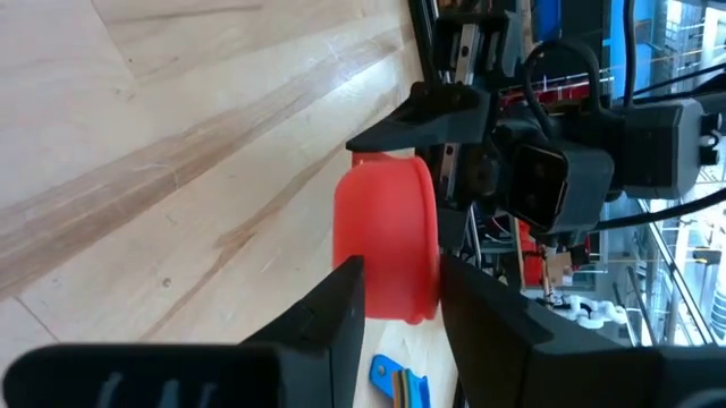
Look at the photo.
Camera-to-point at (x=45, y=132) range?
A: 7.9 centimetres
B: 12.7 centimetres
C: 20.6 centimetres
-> B
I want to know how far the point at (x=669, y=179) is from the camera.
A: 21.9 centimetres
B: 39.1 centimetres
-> A
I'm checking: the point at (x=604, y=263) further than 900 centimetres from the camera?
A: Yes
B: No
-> B
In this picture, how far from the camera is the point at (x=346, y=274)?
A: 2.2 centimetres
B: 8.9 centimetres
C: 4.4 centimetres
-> B
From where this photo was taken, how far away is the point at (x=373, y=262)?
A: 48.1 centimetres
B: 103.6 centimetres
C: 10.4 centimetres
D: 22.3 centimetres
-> C
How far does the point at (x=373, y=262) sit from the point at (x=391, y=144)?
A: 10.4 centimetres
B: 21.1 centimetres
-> A
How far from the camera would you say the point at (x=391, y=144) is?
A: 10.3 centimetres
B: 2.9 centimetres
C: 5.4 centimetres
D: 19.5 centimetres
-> D
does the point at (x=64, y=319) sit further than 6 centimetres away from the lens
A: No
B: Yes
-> B
